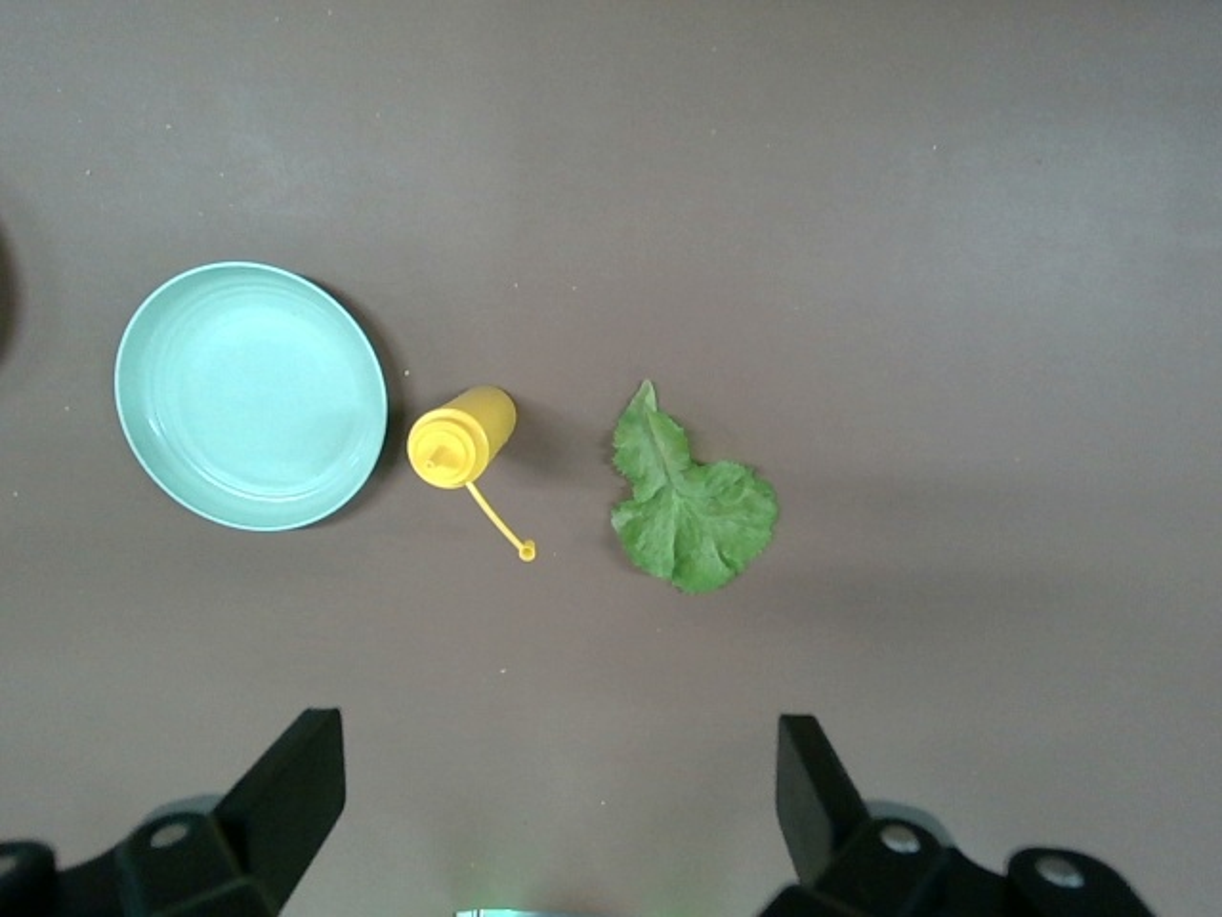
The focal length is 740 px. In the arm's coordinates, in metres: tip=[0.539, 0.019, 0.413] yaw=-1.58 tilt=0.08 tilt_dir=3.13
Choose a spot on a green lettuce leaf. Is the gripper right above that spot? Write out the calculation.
Green lettuce leaf: at (694, 524)
Going straight down, the gripper lands at: (596, 434)
Offset right in the image ≈ 0.075 m
Offset up in the image ≈ -0.070 m
Image right, in the arm's axes = (cos(yaw), sin(yaw)) = (cos(-1.58), sin(-1.58)) = (-0.009, -1.000)
Image up, in the arm's axes = (-sin(yaw), cos(yaw)) = (1.000, -0.009)
Move = offset right × image right + offset up × image up = 0.075 × (-0.009, -1.000) + (-0.070) × (1.000, -0.009) = (-0.071, -0.074) m
Target = tip + move = (0.539, 0.019) + (-0.071, -0.074) = (0.468, -0.055) m
Distance to move = √((-0.071)² + (-0.074)²) = 0.103 m
Lined up (within 0.02 m)? 0.103 ≥ 0.02, so no
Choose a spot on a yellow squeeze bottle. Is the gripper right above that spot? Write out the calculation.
Yellow squeeze bottle: at (455, 438)
Going straight down, the gripper lands at: (596, 434)
Offset right in the image ≈ -0.076 m
Offset up in the image ≈ 0.023 m
Image right, in the arm's axes = (cos(yaw), sin(yaw)) = (cos(-1.58), sin(-1.58)) = (-0.009, -1.000)
Image up, in the arm's axes = (-sin(yaw), cos(yaw)) = (1.000, -0.009)
Move = offset right × image right + offset up × image up = -0.076 × (-0.009, -1.000) + 0.023 × (1.000, -0.009) = (0.024, 0.076) m
Target = tip + move = (0.539, 0.019) + (0.024, 0.076) = (0.563, 0.095) m
Distance to move = √(0.024² + 0.076²) = 0.080 m
Lined up (within 0.02 m)? 0.080 ≥ 0.02, so no
